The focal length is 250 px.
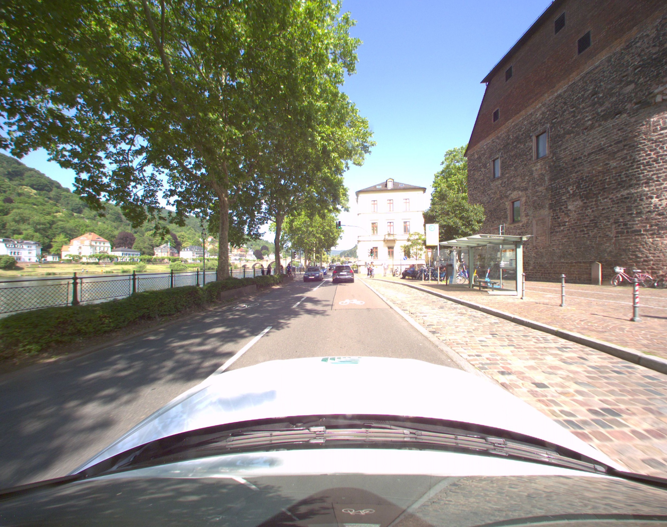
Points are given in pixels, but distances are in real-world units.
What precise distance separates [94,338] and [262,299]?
6.74 meters

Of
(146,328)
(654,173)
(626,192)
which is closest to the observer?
(146,328)

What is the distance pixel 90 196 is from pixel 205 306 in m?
8.53

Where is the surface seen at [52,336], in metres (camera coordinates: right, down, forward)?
(-5.62, 1.44, 4.92)

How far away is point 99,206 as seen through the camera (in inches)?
481

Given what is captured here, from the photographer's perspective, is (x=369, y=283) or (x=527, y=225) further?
(x=527, y=225)

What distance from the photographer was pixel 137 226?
1469cm

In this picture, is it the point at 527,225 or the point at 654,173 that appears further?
the point at 527,225

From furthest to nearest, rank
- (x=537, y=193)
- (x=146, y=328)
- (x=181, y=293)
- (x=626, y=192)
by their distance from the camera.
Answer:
(x=537, y=193), (x=626, y=192), (x=181, y=293), (x=146, y=328)

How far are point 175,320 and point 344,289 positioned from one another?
9344 mm

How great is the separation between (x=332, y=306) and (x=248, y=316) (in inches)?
113

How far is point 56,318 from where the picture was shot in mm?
4969

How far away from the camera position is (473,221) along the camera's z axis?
1656cm

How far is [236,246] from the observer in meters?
26.1

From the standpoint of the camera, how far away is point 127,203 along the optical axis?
12.3 metres

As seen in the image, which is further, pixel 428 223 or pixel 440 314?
pixel 428 223

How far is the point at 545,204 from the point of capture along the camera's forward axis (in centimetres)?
1925

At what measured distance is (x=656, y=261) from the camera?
1314cm

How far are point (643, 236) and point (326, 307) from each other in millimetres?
17910

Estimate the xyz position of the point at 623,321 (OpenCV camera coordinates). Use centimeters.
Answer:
(591, 122, 517)

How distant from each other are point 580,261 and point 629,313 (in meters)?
14.1

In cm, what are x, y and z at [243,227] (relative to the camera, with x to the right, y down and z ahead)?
(-986, -356, 2604)

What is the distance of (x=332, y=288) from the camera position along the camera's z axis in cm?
1624
